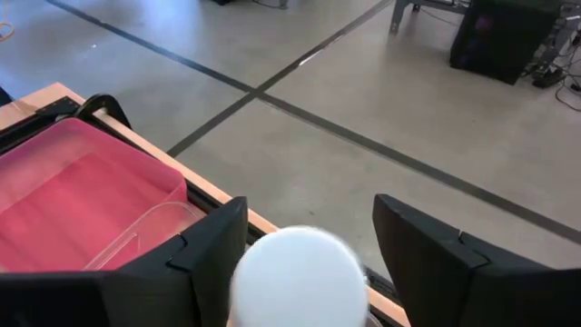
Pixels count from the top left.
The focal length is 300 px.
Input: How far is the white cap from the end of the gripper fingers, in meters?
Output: 0.048 m
